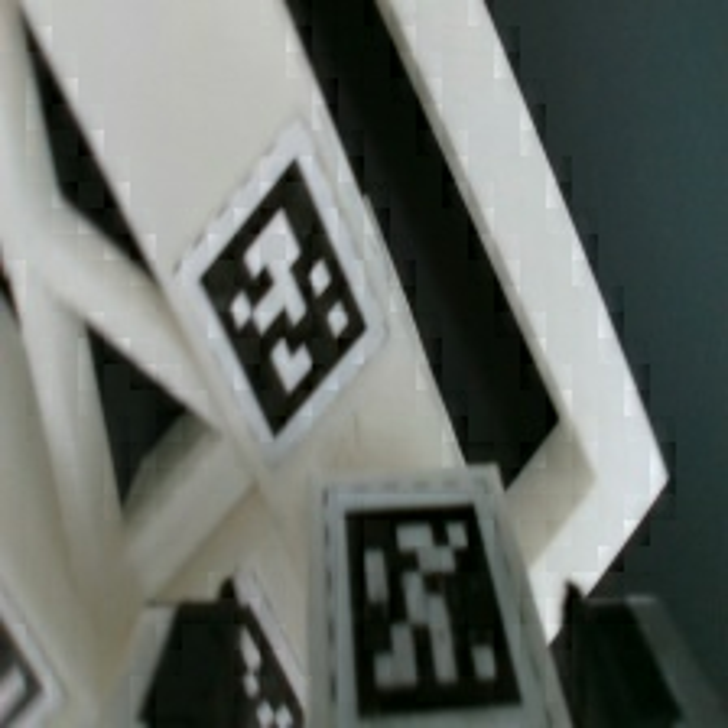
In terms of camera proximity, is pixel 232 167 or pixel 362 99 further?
pixel 362 99

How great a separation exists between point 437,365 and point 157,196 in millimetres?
108

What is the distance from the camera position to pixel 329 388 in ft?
0.422

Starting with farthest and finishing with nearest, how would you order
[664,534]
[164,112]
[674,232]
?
[664,534] → [674,232] → [164,112]

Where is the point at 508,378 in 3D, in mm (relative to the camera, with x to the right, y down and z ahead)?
(54, 4, 198)

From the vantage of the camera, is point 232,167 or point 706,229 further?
point 706,229

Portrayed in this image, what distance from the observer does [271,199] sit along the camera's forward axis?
0.122m

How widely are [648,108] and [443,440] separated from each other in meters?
0.114

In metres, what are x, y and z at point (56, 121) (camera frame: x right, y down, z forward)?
(-0.100, -0.043, 0.165)

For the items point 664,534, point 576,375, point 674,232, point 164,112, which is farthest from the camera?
point 664,534

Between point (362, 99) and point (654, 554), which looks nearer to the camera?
point (362, 99)

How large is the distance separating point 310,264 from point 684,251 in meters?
0.153

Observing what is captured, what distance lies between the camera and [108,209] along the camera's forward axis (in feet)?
0.562

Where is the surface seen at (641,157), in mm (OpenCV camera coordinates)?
(100, -41, 188)

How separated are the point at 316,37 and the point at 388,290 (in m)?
0.070

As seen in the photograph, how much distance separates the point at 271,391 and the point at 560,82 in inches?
4.76

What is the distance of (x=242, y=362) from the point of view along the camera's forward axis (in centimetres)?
12.7

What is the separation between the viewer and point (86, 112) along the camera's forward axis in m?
0.117

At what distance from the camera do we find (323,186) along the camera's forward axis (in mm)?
122

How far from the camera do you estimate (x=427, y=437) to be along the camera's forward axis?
13.3 centimetres

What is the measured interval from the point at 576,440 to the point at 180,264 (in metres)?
0.132

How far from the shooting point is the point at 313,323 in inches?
4.98

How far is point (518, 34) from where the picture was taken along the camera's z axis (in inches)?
6.93
